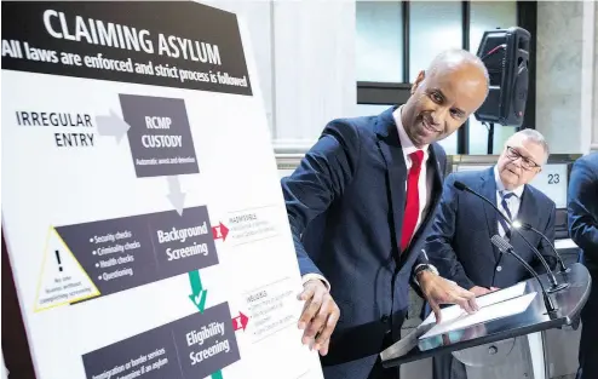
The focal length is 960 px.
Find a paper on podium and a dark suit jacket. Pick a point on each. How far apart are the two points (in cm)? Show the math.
Paper on podium: pixel (484, 313), depth ~ 242.4 cm
Dark suit jacket: pixel (357, 233), depth ~ 253.5 cm
Gap in the image plane ~ 37.1 cm
Depth gap = 253.5 - 242.4 = 11.1 cm
Straight-line distance = sqrt(gap in the image plane**2 + depth gap**2) = sqrt(37.1**2 + 11.1**2) = 38.7 cm
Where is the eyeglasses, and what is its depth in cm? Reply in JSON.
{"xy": [524, 160], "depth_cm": 362.0}
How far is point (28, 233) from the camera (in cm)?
165.3
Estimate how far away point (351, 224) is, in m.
2.529
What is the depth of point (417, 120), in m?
2.549
